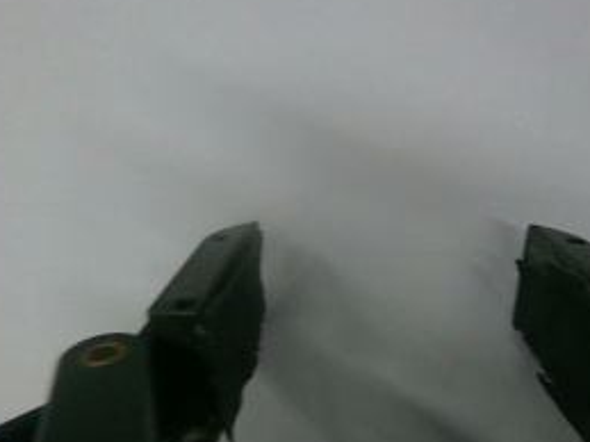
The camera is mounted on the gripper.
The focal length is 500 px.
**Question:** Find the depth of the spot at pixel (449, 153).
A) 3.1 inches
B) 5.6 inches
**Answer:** B

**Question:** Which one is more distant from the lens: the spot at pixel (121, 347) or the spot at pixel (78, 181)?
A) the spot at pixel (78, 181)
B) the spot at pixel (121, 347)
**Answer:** A

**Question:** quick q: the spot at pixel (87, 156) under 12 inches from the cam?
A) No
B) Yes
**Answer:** B

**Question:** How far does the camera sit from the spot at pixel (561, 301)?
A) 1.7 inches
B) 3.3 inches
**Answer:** B

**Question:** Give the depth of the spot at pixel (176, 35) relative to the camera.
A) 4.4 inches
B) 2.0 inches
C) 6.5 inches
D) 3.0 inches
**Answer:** C

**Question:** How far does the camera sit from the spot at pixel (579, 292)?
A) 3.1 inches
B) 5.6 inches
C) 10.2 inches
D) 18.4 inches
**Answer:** A

